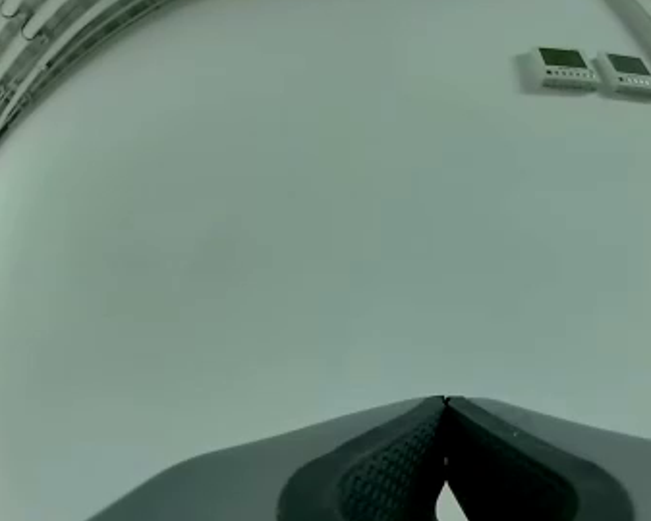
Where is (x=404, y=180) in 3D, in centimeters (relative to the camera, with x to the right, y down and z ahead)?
(8.1, -8.7, 30.0)

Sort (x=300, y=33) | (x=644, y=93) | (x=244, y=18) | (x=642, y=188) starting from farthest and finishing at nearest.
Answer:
(x=244, y=18) > (x=300, y=33) > (x=644, y=93) > (x=642, y=188)

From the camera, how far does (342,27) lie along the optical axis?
467 mm

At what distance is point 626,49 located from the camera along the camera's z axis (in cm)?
24.7

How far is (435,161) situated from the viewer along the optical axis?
294 millimetres

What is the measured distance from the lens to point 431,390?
0.22 m

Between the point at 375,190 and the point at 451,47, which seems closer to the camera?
the point at 375,190

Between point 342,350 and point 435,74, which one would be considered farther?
point 435,74

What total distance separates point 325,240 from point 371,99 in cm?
20.8

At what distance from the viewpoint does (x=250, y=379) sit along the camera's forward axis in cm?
29.4

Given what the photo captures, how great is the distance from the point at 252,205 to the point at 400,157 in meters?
0.18

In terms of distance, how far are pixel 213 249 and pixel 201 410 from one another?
178mm

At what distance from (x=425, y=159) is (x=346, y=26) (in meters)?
0.37

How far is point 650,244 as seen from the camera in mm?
171

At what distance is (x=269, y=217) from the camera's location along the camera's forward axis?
0.35 m

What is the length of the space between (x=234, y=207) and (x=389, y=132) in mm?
209

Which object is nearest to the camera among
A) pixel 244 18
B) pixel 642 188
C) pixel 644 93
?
pixel 642 188

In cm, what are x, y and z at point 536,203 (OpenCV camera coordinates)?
(20.5, -6.0, 23.5)

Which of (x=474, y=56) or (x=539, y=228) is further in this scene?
(x=474, y=56)

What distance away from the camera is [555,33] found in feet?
1.00

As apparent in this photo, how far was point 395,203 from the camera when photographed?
29.5cm

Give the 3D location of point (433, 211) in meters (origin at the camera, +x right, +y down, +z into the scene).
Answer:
(0.105, -0.050, 0.275)

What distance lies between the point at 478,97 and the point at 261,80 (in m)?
0.36
